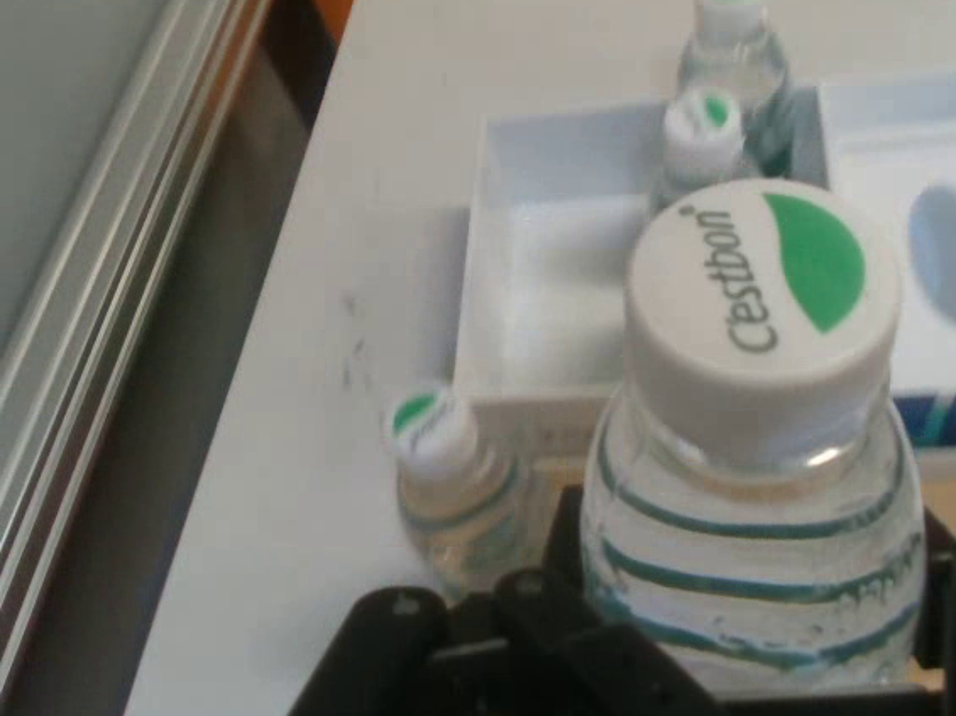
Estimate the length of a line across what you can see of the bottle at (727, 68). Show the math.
Physical size ≈ 5.1 cm
Edge pixels: (681, 68), (787, 68)
Size in pixels = 787 - 681 = 106 px
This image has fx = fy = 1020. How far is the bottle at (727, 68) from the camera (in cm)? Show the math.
Depth = focal length × physical size / size in pixels = 1020 × 5.1 / 106 = 49.1 cm
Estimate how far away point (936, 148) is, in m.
0.535
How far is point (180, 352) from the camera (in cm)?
93.1
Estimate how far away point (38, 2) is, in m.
0.771
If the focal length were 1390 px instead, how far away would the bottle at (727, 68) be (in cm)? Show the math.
Depth = focal length × physical size / size in pixels = 1390 × 5.1 / 106 = 66.9 cm
